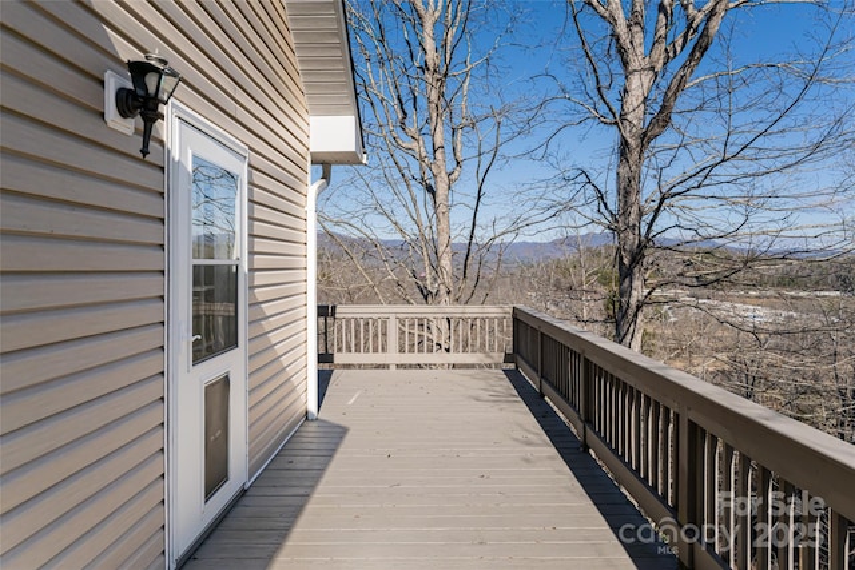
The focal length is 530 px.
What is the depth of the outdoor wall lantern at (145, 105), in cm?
188.6
